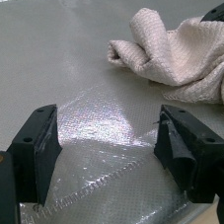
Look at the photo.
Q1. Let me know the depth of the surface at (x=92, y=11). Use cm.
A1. ~22.2 centimetres

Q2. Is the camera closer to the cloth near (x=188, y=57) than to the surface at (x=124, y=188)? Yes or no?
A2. no

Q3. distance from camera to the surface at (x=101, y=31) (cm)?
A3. ~20.0 centimetres

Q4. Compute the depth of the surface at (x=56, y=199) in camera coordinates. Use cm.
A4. ~8.5 centimetres

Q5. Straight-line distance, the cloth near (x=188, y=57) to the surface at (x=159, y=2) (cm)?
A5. ~14.4 centimetres

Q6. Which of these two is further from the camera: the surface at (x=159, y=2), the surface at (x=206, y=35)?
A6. the surface at (x=159, y=2)

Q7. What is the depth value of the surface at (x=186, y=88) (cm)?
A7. ~13.8 centimetres

